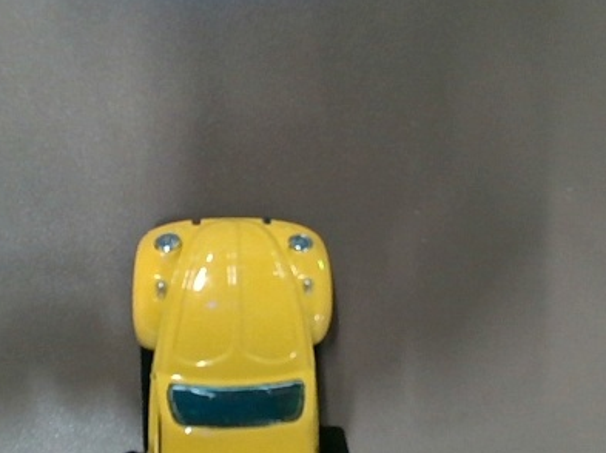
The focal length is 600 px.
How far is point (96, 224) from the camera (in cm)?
15.4
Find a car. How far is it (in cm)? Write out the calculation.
Location: (230, 396)
Endpoints: (145, 413), (318, 413)
Apparent size = 318 − 145 = 173 px
True size ≈ 4.0 cm
Depth = focal length × true size / apparent size = 600 × 4.0 / 173 = 13.9 cm
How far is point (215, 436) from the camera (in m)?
0.132
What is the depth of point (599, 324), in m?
0.173
